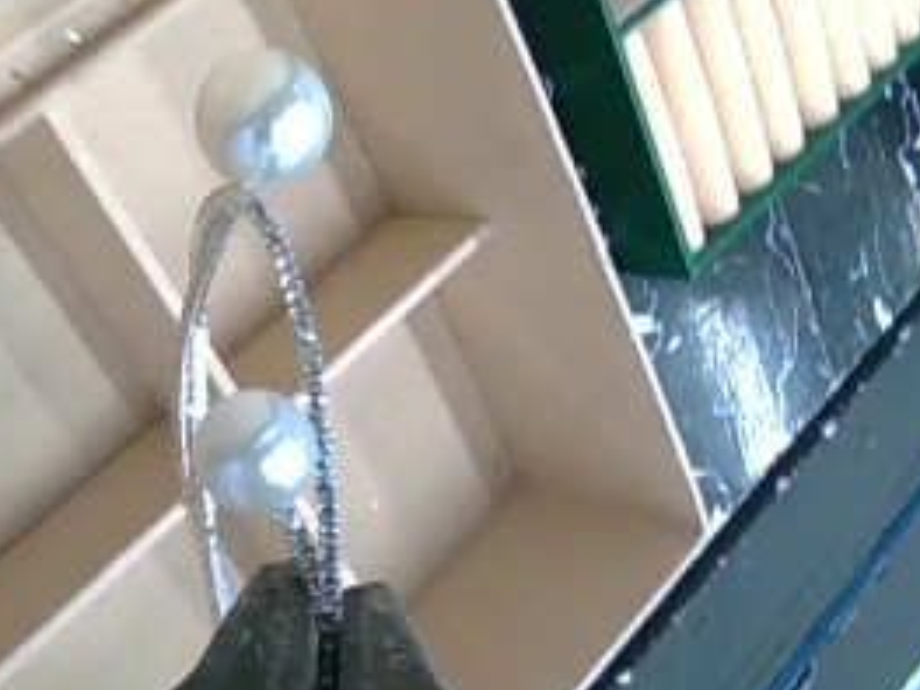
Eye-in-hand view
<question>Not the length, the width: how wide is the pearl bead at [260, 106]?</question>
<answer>0.015 meters</answer>
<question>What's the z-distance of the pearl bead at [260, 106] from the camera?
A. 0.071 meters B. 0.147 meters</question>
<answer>B. 0.147 meters</answer>
